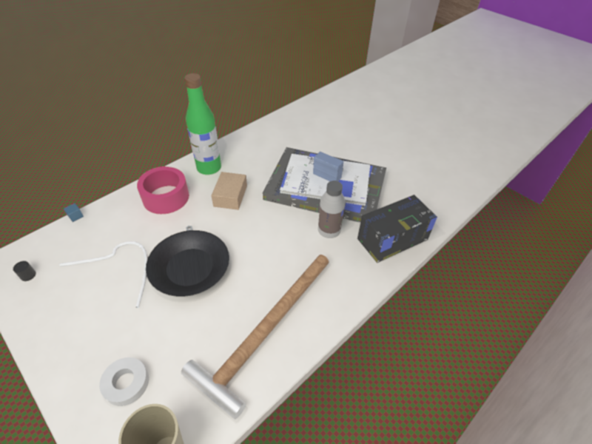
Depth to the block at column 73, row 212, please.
approx. 82.9 centimetres

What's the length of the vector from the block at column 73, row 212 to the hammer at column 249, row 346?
approx. 48.0 centimetres

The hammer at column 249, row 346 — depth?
approx. 64.0 centimetres

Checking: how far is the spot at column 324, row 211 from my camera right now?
approx. 77.5 centimetres

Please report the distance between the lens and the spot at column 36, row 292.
approx. 72.7 centimetres

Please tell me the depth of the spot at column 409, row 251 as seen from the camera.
approx. 80.6 centimetres

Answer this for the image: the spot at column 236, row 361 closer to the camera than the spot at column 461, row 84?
yes

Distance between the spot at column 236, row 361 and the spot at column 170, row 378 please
approx. 10.8 centimetres

